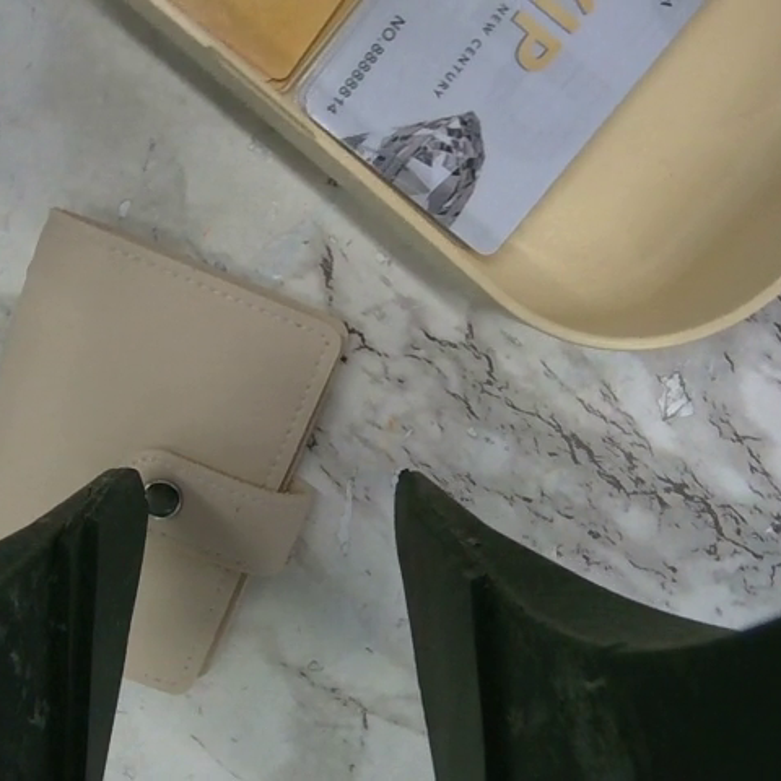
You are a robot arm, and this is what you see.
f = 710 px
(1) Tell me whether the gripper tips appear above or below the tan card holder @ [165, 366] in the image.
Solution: below
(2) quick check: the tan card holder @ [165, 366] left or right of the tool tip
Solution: left
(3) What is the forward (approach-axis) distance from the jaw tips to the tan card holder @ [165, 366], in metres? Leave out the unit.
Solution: 0.029
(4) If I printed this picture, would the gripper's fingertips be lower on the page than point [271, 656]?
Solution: no
